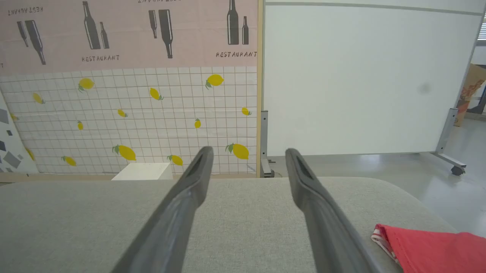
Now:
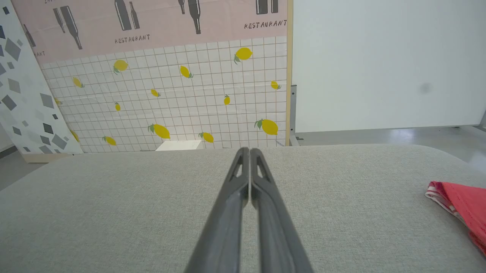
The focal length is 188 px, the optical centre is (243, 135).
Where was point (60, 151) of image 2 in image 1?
[12, 169]
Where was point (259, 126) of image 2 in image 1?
[230, 150]
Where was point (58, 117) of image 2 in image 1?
[13, 134]
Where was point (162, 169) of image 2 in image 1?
[110, 206]
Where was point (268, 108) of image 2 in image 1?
[239, 133]
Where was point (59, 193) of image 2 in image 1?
out of view
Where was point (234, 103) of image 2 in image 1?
[205, 127]
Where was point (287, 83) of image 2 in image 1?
[257, 110]
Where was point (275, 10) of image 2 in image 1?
[246, 42]
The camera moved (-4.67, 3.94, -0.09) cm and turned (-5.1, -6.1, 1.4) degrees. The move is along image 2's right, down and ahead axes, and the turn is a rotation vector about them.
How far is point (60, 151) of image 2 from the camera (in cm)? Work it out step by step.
Match in image 1: (12, 169)
Lens distortion: too large to triangulate
Depth ≈ 119.3 cm
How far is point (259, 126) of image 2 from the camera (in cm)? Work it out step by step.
Match in image 1: (230, 150)
Lens distortion: small
Corrected for the turn = (230, 150) rotated by (5.1, 6.1, -1.4) degrees = (250, 133)
Disparity in x = 250 − 259 = -9 px, too small to triangulate
Depth ≈ 97.0 cm
